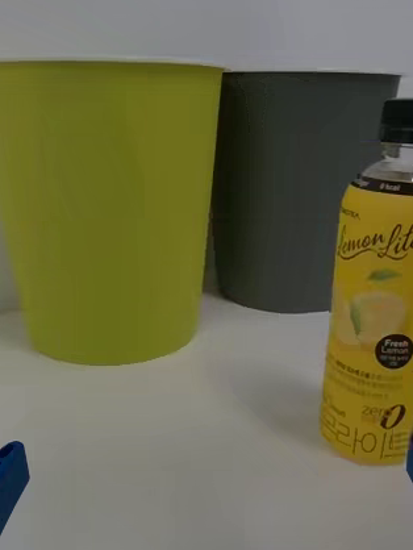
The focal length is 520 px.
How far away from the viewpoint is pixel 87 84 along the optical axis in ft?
1.110

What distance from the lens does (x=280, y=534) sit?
24.7 centimetres

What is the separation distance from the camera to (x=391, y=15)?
2.278 ft

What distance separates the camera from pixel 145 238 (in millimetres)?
394

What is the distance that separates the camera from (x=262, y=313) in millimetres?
533

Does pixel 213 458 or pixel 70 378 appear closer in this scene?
pixel 213 458

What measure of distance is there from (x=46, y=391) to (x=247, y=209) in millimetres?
250

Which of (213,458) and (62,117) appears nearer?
(213,458)

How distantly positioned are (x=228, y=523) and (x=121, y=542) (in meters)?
0.053

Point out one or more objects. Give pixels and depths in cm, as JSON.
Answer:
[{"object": "gray bin", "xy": [296, 184], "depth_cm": 47.9}, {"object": "light green bin", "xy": [99, 205], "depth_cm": 37.5}]

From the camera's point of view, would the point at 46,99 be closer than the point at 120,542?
No

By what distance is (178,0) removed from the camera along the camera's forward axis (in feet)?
1.776

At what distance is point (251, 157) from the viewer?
481 millimetres

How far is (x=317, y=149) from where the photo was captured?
463 millimetres

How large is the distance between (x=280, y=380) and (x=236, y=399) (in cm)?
4.6

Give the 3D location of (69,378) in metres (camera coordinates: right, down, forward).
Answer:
(-0.109, 0.082, 0.407)

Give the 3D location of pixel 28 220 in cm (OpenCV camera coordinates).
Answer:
(-13.3, -4.0, 39.2)

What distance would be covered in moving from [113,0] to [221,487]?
45.1 cm
